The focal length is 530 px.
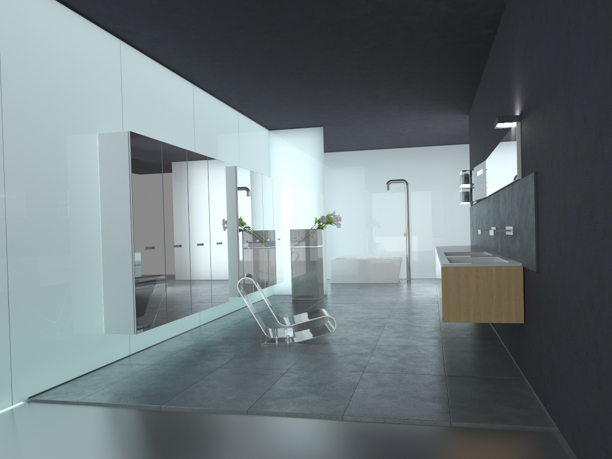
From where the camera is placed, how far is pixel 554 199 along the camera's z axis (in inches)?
143

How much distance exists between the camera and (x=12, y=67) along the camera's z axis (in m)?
4.66

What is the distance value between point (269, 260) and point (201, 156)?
3.57 meters

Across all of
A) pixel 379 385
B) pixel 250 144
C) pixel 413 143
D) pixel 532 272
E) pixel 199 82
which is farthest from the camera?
pixel 413 143

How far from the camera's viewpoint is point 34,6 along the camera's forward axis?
16.2ft

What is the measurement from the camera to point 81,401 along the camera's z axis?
182 inches

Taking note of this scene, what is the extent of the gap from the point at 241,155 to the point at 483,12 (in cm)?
556

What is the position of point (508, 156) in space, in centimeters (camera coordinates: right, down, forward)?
(208, -86, 543)

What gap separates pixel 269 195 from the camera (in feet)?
35.1

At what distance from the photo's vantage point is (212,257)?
7.84 metres

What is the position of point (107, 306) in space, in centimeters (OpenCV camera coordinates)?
(-220, 72, 586)

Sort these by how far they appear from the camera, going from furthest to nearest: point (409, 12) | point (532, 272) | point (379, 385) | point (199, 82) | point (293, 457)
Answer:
point (199, 82) → point (409, 12) → point (379, 385) → point (532, 272) → point (293, 457)

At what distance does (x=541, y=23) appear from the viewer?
3.93m

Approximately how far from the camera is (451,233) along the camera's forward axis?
15.0m

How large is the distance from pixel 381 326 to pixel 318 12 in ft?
14.5

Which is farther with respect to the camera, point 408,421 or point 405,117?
point 405,117

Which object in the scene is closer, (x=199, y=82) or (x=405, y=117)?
(x=199, y=82)

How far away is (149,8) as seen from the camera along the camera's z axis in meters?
5.48

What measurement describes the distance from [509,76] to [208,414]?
444cm

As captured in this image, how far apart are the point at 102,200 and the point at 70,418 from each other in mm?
2484

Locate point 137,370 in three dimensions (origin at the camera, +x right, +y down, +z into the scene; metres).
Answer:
(-1.80, 1.38, 5.65)

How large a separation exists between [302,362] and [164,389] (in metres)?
1.55

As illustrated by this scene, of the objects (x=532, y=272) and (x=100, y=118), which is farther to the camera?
(x=100, y=118)
